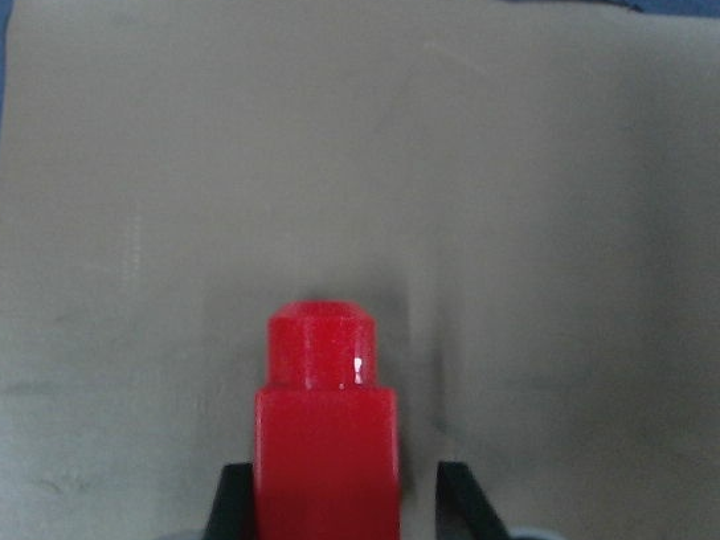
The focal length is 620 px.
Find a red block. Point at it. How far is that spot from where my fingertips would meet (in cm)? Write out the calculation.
Where the fingertips would meet: pixel (344, 498), depth ≈ 16.0 cm
Red block: pixel (327, 461), depth ≈ 13.6 cm
Ahead = object depth − fingertip depth = 13.6 − 16.0 = -2.4 cm
Right of the fingertips ≈ -0.5 cm
Down from the fingertips ≈ -1.7 cm
Distance = √(ahead² + right² + down²) = √((-2.4)² + (-0.5)² + (-1.7)²) = 3.0 cm
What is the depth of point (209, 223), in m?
0.171
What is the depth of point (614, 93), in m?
0.176
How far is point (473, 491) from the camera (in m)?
0.139
